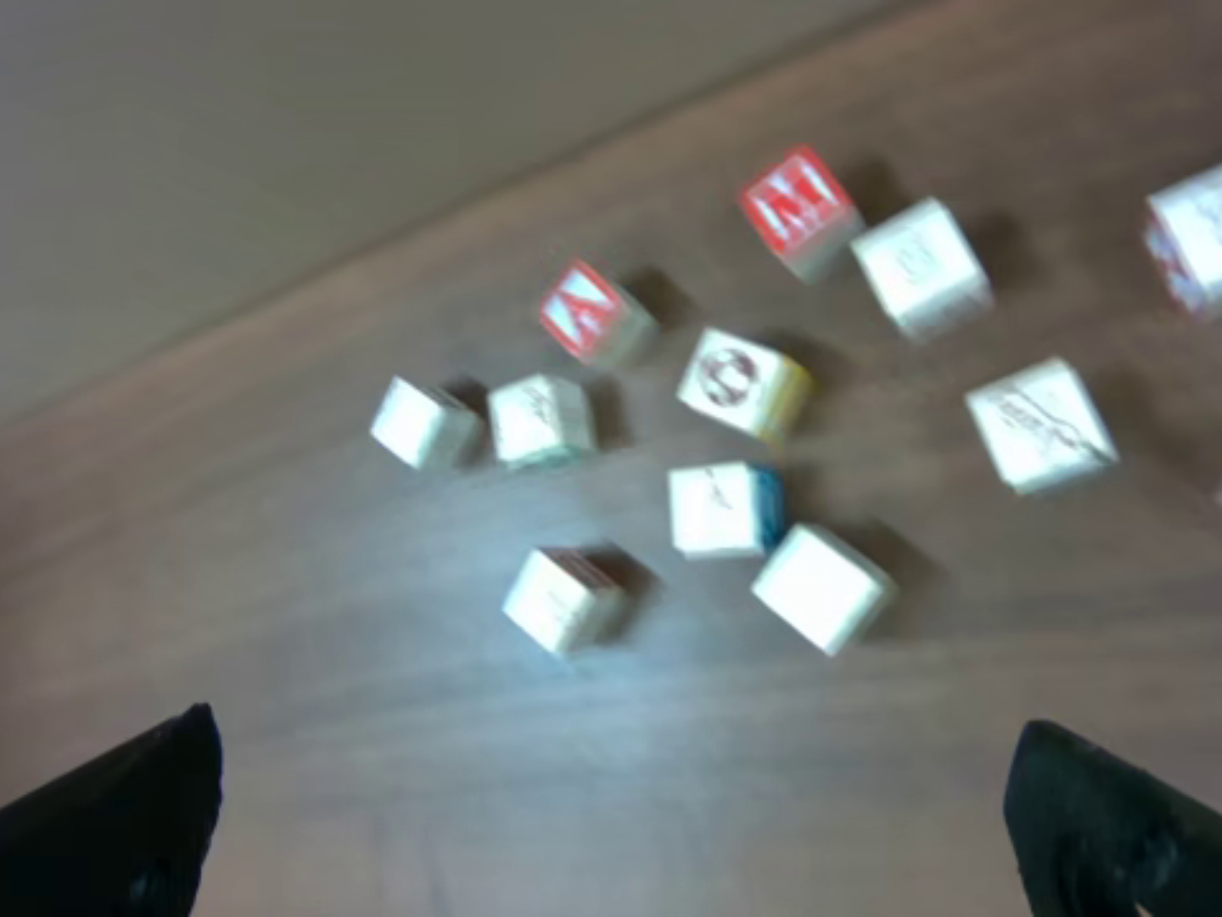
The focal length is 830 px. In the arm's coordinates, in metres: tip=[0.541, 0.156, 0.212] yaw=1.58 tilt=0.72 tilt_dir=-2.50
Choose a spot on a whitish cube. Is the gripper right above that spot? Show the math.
Whitish cube: at (821, 587)
Spot straight below the gripper: (904, 636)
Offset right in the picture ≈ -0.022 m
Offset up in the picture ≈ 0.017 m
Picture right, in the arm's axes = (cos(yaw), sin(yaw)) = (cos(1.58), sin(1.58)) = (-0.009, 1.000)
Picture up, in the arm's axes = (-sin(yaw), cos(yaw)) = (-1.000, -0.009)
Move = offset right × picture right + offset up × picture up = -0.022 × (-0.009, 1.000) + 0.017 × (-1.000, -0.009) = (-0.017, -0.022) m
New position = tip + move = (0.541, 0.156) + (-0.017, -0.022) = (0.524, 0.134) m
Length of the move = √((-0.017)² + (-0.022)²) = 0.028 m
Lined up (within 0.02 m)? 0.028 ≥ 0.02, so no
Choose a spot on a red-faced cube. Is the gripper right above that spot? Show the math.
Red-faced cube: at (805, 217)
Spot straight below the gripper: (904, 636)
Offset right in the picture ≈ -0.024 m
Offset up in the picture ≈ 0.145 m
Picture right, in the arm's axes = (cos(yaw), sin(yaw)) = (cos(1.58), sin(1.58)) = (-0.009, 1.000)
Picture up, in the arm's axes = (-sin(yaw), cos(yaw)) = (-1.000, -0.009)
Move = offset right × picture right + offset up × picture up = -0.024 × (-0.009, 1.000) + 0.145 × (-1.000, -0.009) = (-0.145, -0.025) m
New position = tip + move = (0.541, 0.156) + (-0.145, -0.025) = (0.396, 0.131) m
Length of the move = √((-0.145)² + (-0.025)²) = 0.147 m
Lined up (within 0.02 m)? 0.147 ≥ 0.02, so no
